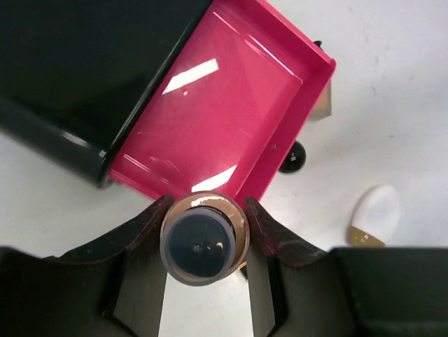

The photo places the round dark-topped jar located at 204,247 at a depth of 0.10 m.
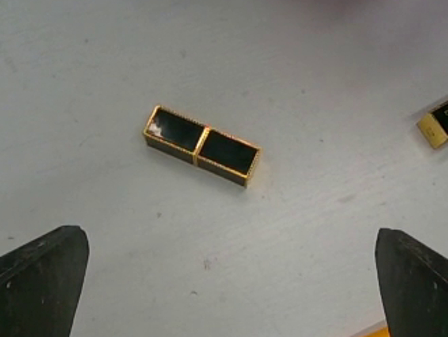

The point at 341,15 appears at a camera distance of 0.40 m.
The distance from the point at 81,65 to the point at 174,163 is 0.10 m.
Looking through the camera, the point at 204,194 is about 0.35 m away.
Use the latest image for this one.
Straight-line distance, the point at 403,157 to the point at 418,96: 0.05 m.
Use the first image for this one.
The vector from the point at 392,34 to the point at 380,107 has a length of 0.11 m.
